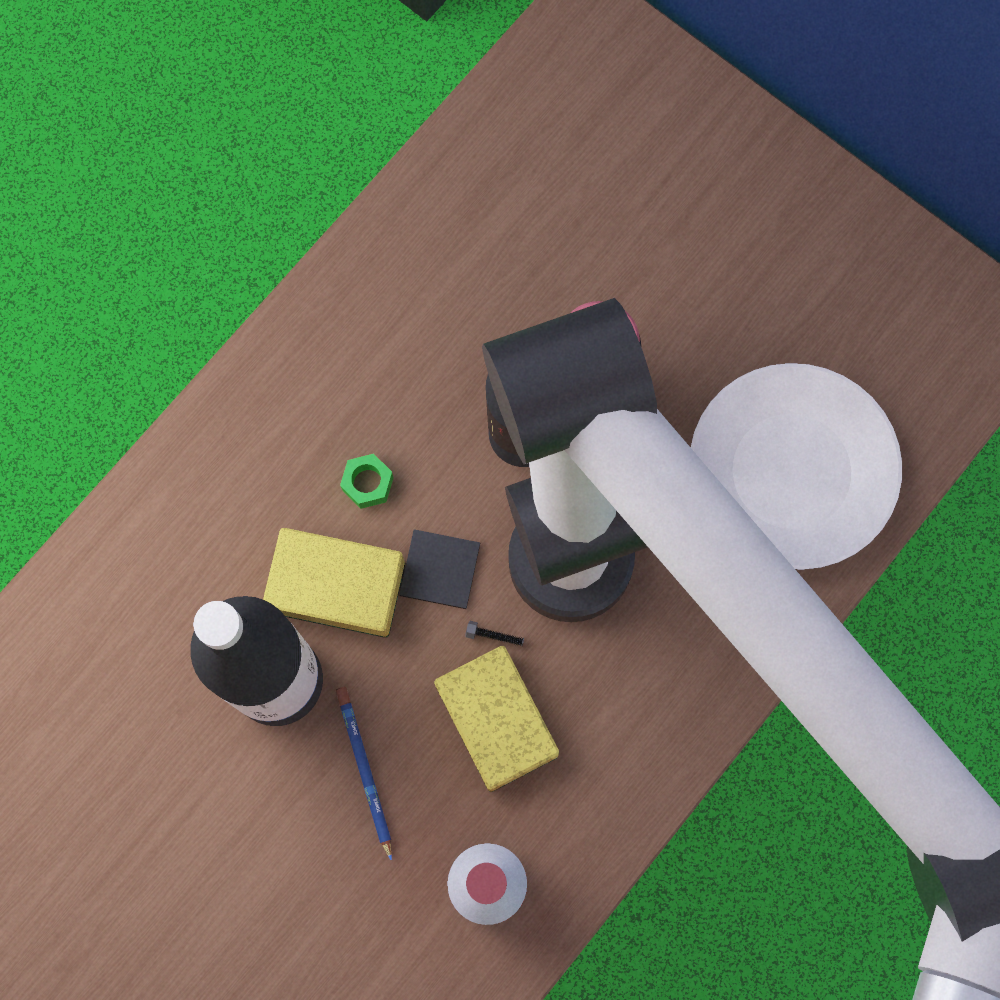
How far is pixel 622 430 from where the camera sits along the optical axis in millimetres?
1067

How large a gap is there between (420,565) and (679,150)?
1.423ft

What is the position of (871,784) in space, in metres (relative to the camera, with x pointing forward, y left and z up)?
(1.099, -0.229, -0.175)

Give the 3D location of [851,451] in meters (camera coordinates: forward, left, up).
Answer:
(1.498, -0.296, 0.041)

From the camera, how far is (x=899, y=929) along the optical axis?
6.872 ft

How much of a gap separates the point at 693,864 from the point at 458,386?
83.8cm

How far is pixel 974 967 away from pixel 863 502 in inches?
19.28

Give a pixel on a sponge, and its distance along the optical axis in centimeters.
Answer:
[496, 718], 142.1 centimeters

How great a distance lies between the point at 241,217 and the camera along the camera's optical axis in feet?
7.55

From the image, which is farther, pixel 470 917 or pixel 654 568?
pixel 654 568

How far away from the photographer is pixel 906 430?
1.51 m

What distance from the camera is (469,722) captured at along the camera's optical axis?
1.42m

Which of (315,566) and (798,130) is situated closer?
(315,566)

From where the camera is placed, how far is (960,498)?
2.21m

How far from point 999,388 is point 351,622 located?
0.58 meters

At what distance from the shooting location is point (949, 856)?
3.602 ft

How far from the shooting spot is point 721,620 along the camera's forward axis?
109.2 centimetres

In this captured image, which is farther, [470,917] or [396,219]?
[396,219]
